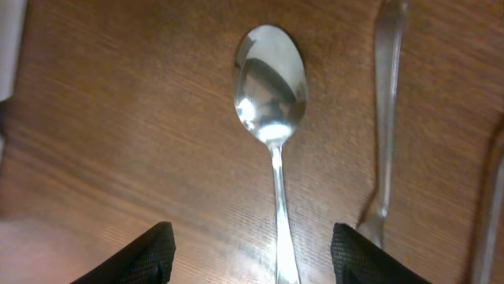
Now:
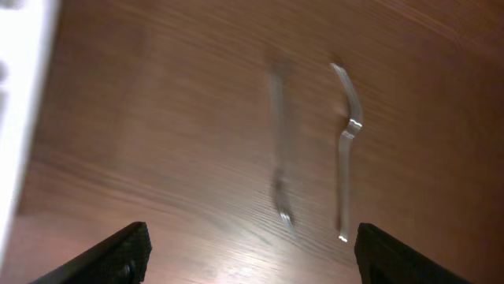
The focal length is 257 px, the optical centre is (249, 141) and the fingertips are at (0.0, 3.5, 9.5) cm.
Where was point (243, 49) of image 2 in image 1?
out of view
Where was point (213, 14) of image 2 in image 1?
out of view
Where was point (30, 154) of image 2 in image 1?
[9, 137]
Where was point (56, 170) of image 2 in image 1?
[44, 164]
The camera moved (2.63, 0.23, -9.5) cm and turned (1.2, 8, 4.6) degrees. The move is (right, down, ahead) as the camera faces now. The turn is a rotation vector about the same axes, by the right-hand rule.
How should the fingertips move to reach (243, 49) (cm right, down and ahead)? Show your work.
In image 1: out of view, so can't triangulate
Depth ≈ 24.2 cm
Right of the camera = (x - centre x) × depth / focal length = (243 - 249) × 24.2 / 257 = -0.6 cm
Down from the camera = (y - centre y) × depth / focal length = (49 - 141) × 24.2 / 257 = -8.7 cm
Offset = (right, down, depth) - fingertips = (-0.6, -8.7, 24.2) - (0.0, 3.5, 9.5) = (-0.6, -12.2, 14.7) cm
If I closed now, would that point be between the fingertips? no
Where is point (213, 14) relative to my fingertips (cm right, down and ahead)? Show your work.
In image 1: out of view, so can't triangulate
Depth ≈ 23.3 cm
Right of the camera ≈ -3.4 cm
Down from the camera ≈ -11.6 cm
Offset = (right, down, depth) - fingertips = (-3.4, -11.6, 23.3) - (0.0, 3.5, 9.5) = (-3.4, -15.1, 13.8) cm
If I closed now, would that point be between the fingertips? no
